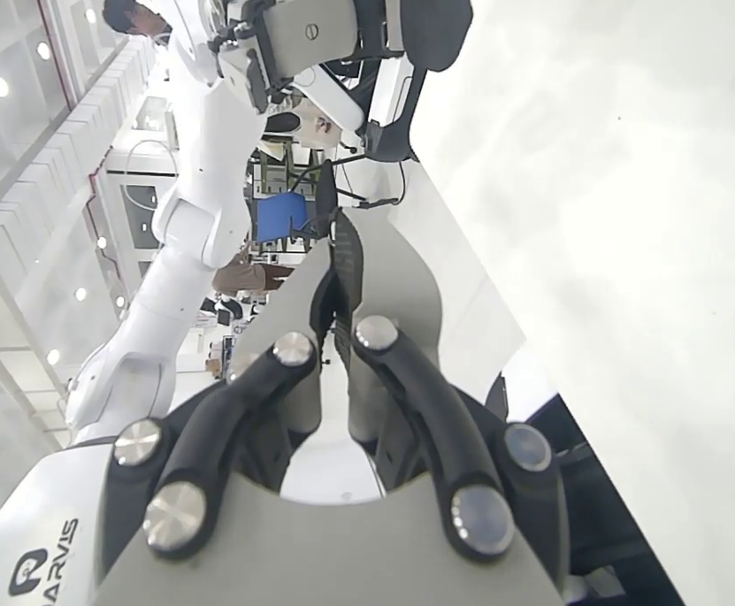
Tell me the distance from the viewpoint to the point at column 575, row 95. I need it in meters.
~0.291m
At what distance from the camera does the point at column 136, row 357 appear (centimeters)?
~56.4cm
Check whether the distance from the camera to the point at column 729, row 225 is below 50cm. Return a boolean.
true
